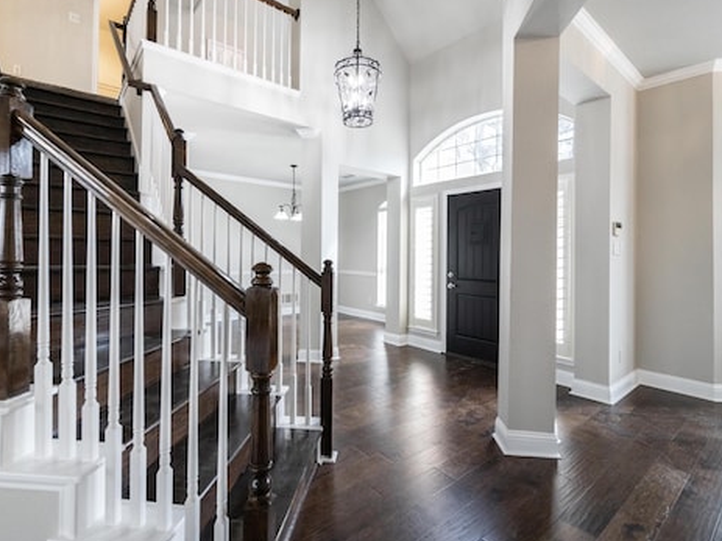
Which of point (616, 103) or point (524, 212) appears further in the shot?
point (616, 103)

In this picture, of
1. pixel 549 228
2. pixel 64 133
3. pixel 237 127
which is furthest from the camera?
pixel 237 127

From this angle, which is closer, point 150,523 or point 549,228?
point 150,523

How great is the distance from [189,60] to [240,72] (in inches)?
17.8

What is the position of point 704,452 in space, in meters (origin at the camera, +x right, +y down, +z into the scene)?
(2.18, 1.15, 2.37)

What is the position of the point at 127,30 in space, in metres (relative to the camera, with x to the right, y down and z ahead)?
(-2.40, -2.49, 4.11)

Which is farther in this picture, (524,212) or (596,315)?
(596,315)

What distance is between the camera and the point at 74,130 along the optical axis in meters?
3.25

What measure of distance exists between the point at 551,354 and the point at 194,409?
81.6 inches

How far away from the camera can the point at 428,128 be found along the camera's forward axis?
497cm

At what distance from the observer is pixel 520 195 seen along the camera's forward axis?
2375mm

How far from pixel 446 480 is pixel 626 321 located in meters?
2.49

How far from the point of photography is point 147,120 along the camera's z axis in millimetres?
2985

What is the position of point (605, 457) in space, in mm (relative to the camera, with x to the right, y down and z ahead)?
(1514, 1144, 2334)

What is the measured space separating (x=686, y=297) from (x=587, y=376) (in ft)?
3.79

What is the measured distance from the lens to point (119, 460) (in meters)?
1.20

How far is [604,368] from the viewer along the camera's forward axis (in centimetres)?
324

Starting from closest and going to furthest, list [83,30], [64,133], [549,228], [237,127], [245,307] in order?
[245,307] < [549,228] < [64,133] < [237,127] < [83,30]

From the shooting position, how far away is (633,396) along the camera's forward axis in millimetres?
3317

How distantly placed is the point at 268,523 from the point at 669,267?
392 cm

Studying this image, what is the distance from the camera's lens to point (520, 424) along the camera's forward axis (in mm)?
2423

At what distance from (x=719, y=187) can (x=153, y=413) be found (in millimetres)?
4412

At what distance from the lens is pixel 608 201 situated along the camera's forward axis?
3.16 meters
